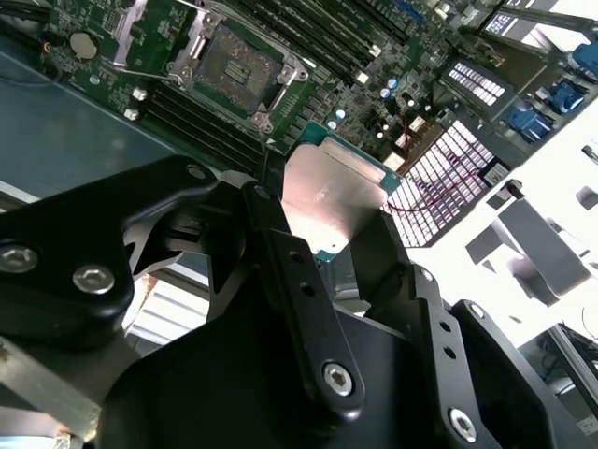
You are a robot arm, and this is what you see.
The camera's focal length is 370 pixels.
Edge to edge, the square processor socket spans 6.0cm.
